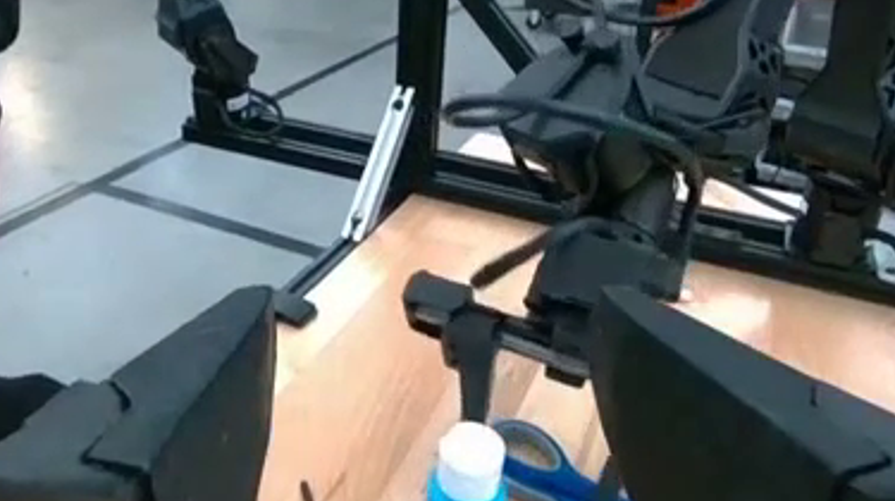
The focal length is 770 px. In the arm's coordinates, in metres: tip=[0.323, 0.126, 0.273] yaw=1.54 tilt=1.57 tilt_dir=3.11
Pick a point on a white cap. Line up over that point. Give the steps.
White cap: at (459, 475)
Where the gripper would land: below the image
Error right in the image ≈ 0.034 m
Error up in the image ≈ 0.148 m
Image right, in the arm's axes = (cos(yaw), sin(yaw)) = (cos(1.54), sin(1.54)) = (0.031, 1.000)
Image up, in the arm's axes = (-sin(yaw), cos(yaw)) = (-1.000, 0.031)
Move = error right × image right + error up × image up = 0.034 × (0.031, 1.000) + 0.148 × (-1.000, 0.031) = (-0.147, 0.039) m
Target = tip + move = (0.323, 0.126) + (-0.147, 0.039) = (0.176, 0.165) m
Distance to move = √((-0.147)² + 0.039²) = 0.152 m
Lined up before moving (within 0.02 m)? 0.152 ≥ 0.02, so no
